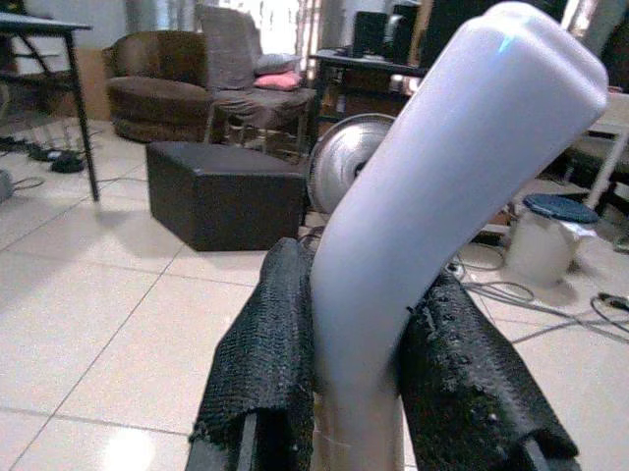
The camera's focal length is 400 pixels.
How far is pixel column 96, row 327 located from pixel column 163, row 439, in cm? The vector from pixel column 96, row 327 to pixel column 163, row 439 has a length of 36.6 cm.
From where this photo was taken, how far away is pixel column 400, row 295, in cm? The camera is separated from pixel column 400, row 295 by 6.8 cm.
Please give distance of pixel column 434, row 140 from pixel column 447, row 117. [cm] Pixel column 434, row 140 and pixel column 447, row 117 are 0.4 cm apart.
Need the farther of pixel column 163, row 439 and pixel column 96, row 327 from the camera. Of pixel column 163, row 439 and pixel column 96, row 327, the camera is farther from pixel column 96, row 327.
